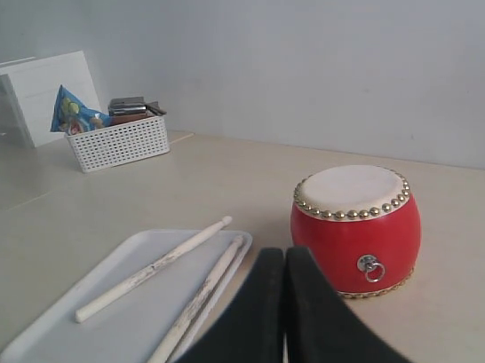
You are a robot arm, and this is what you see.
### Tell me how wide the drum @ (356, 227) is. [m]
0.132

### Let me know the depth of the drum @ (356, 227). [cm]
41.1

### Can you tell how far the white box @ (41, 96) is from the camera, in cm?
132.0

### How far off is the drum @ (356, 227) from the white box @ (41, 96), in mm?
1226

